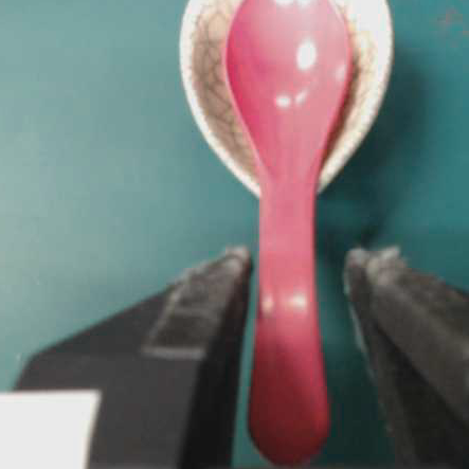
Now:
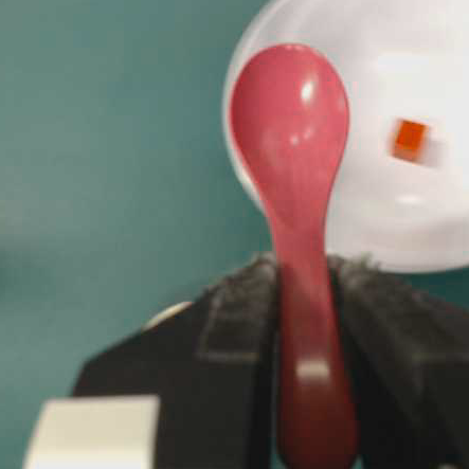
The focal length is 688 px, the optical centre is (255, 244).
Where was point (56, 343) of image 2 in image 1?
[88, 16]
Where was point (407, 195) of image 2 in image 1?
out of view
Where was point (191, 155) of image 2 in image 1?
out of view
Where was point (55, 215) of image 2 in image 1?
out of view
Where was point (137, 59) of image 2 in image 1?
out of view
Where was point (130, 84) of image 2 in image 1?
out of view
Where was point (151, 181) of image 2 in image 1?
out of view
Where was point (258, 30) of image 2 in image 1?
out of view
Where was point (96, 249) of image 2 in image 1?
out of view
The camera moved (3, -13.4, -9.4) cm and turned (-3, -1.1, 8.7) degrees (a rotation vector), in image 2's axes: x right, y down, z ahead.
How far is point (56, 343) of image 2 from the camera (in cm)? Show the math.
Same point in image 1: (88, 16)
Lens distortion: small
Corrected for the turn = (88, 16) rotated by (3, 1.1, -8.7) degrees = (63, 4)
Parallax in y = 4 - 343 = -339 px
Pixels from centre = 4 - 244 = -240 px
Depth = (focal length × move down - pixels from centre × move ahead) / parallax = (688 × (-13.4) - (-240) × (-9.4)) / (-339) = (-9219.2 - 2256) / (-339) = -11475.2 / (-339) = 33.9 cm
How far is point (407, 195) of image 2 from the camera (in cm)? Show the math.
Same point in image 1: out of view, so can't triangulate
Depth ≈ 33.4 cm
